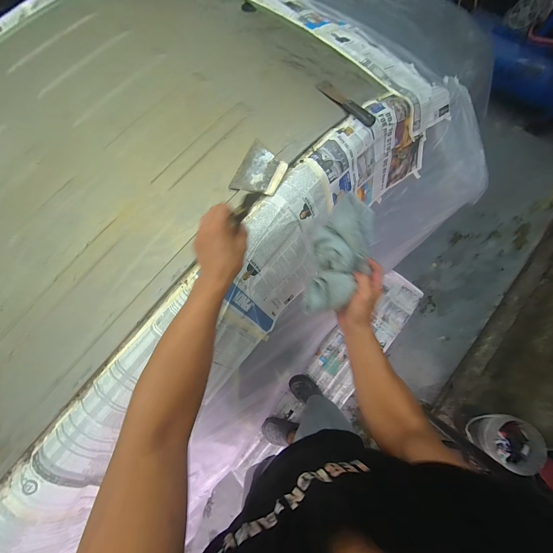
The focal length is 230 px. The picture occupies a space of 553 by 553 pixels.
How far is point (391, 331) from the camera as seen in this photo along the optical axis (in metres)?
1.32

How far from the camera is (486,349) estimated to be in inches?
77.45

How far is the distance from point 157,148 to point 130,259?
27.8 cm

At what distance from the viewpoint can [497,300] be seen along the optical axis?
2.09 meters

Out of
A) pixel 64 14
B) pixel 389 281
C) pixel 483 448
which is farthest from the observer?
pixel 483 448

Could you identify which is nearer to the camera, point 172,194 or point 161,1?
point 172,194

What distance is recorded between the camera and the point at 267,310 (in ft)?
2.04

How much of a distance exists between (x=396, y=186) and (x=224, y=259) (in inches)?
29.94

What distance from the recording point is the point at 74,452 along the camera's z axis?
1.456 ft

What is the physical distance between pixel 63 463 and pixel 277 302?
530mm

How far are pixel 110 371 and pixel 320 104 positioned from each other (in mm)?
805

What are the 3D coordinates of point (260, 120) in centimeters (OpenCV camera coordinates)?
(-3.9, -39.5, 59.1)

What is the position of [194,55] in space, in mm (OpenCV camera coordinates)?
(-218, -587, 622)

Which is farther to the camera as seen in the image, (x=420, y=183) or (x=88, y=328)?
(x=420, y=183)

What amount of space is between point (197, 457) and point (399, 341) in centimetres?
181.8

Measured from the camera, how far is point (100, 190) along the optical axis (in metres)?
0.54

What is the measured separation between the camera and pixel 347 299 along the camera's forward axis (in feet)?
1.39

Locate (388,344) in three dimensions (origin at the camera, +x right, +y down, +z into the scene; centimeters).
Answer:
(62.8, 38.3, 131.3)

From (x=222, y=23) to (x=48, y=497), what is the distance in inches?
48.38

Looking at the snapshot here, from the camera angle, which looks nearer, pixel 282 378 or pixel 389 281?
pixel 282 378

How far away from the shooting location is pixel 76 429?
44.8cm

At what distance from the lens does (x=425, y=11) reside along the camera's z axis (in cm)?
146.3

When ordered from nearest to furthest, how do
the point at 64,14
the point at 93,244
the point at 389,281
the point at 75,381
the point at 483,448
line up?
the point at 75,381 < the point at 93,244 < the point at 64,14 < the point at 389,281 < the point at 483,448
